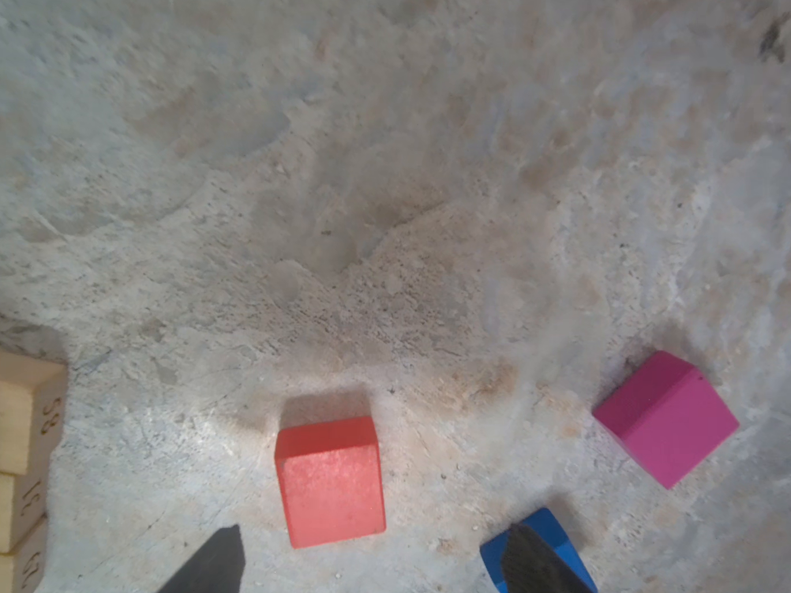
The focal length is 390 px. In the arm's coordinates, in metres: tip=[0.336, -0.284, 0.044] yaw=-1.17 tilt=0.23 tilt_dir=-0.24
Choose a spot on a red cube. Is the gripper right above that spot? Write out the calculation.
Red cube: pixel (331, 481)
Going straight down, the gripper lands at: (364, 487)
Gap right in the picture ≈ -0.010 m
Gap up in the picture ≈ 0.003 m
Picture right, in the arm's axes = (cos(yaw), sin(yaw)) = (cos(-1.17), sin(-1.17)) = (0.390, -0.921)
Picture up, in the arm's axes = (-sin(yaw), cos(yaw)) = (0.921, 0.390)
Move = gap right × picture right + gap up × picture up = -0.010 × (0.390, -0.921) + 0.003 × (0.921, 0.390) = (-0.001, 0.010) m
Goal = tip + move = (0.336, -0.284) + (-0.001, 0.010) = (0.335, -0.274) m
Distance to move = √((-0.001)² + 0.010²) = 0.010 m
Lined up (within 0.02 m)? 0.010 < 0.02, so yes
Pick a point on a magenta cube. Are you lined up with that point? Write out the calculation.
Magenta cube: pixel (666, 421)
Going straight down, the gripper lands at: (364, 487)
Gap right in the picture ≈ 0.094 m
Gap up in the picture ≈ 0.014 m
Picture right, in the arm's axes = (cos(yaw), sin(yaw)) = (cos(-1.17), sin(-1.17)) = (0.390, -0.921)
Picture up, in the arm's axes = (-sin(yaw), cos(yaw)) = (0.921, 0.390)
Move = gap right × picture right + gap up × picture up = 0.094 × (0.390, -0.921) + 0.014 × (0.921, 0.390) = (0.050, -0.081) m
Goal = tip + move = (0.336, -0.284) + (0.050, -0.081) = (0.386, -0.365) m
Distance to move = √(0.050² + (-0.081)²) = 0.095 m
Lined up (within 0.02 m)? 0.095 ≥ 0.02, so no
